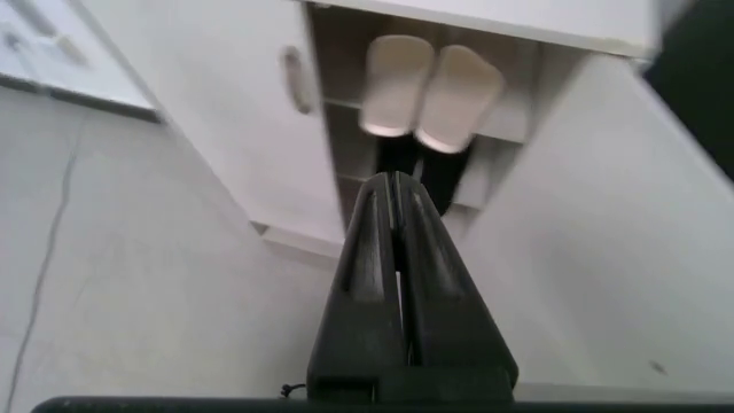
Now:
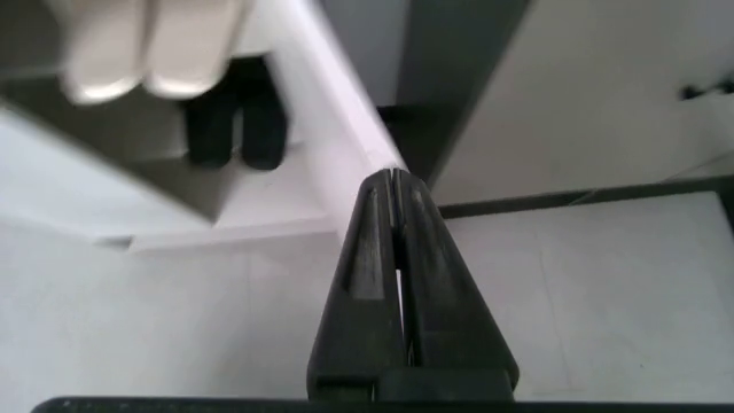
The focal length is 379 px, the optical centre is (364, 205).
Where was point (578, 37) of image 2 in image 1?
out of view
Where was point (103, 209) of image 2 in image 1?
[293, 202]
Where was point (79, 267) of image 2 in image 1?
[221, 237]
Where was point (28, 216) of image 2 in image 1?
[241, 188]
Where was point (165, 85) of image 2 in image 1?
[427, 140]
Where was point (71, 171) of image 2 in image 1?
[311, 171]
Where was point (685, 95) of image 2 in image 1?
out of view
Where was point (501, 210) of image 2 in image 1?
hidden
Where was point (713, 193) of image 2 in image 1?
out of view
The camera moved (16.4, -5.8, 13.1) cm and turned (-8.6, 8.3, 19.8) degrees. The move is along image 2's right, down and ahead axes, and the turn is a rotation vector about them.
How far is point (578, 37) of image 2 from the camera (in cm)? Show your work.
Match in image 1: out of view, so can't triangulate
Depth by eye: about 33.3 cm
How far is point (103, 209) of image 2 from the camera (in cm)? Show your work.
Match in image 1: (293, 202)
Lens distortion: small
With the camera's turn undone = (293, 202) rotated by (8.6, -8.3, -19.8) degrees = (228, 180)
Shift in x = 228 - 103 = 125 px
Pixels from centre = 228 - 364 = -136 px
Depth = (focal length * move right - pixels from centre * move ahead) / shift = (379 * 16.4 - (-136) * 13.1) / 125 = (6215.6 - (-1781.6)) / 125 = 7997.2 / 125 = 64.0 cm
